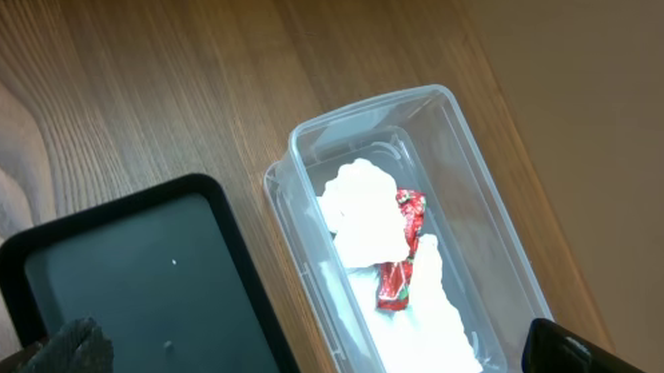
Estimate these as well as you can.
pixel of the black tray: x=156, y=296
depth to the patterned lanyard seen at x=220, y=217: Patterned lanyard not visible.
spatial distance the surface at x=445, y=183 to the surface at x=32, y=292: 41.5 cm.
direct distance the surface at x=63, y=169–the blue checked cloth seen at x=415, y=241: Not found.
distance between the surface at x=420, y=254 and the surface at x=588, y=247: 25.2 cm.
